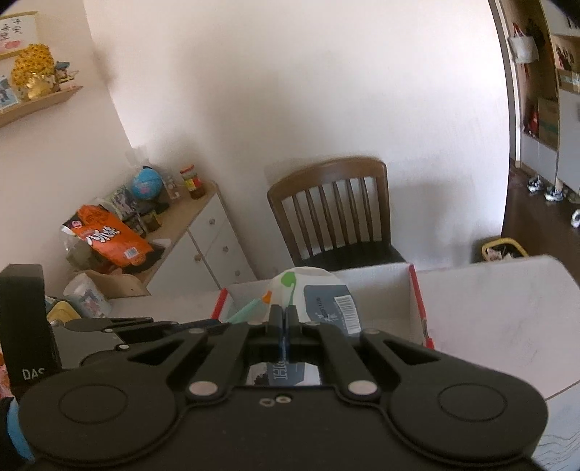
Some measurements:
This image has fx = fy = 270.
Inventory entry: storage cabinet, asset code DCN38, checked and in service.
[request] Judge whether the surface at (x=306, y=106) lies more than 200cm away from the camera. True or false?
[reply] False
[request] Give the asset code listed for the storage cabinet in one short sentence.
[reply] The storage cabinet's asset code is DCN38.
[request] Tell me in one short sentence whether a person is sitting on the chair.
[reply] No, the chair is empty.
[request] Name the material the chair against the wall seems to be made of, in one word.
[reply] Wood
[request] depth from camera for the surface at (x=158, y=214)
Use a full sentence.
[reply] The surface at (x=158, y=214) appears at a camera distance of 106.0cm.
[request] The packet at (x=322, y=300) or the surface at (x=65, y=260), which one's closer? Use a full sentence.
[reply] Of the surface at (x=65, y=260) and the packet at (x=322, y=300), the lower depth value goes to the packet at (x=322, y=300).
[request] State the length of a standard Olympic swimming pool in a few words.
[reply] 50 metres
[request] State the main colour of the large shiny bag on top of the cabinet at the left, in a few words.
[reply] Orange with some black
